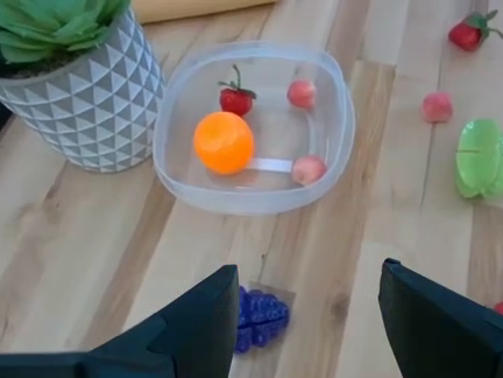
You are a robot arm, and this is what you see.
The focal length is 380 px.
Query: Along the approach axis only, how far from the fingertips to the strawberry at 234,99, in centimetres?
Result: Something like 27.6 cm.
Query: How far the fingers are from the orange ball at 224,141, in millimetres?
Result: 232 mm, roughly.
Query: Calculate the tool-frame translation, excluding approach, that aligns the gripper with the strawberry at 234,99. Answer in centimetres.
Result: Go 4.6 cm left and 3.5 cm up.
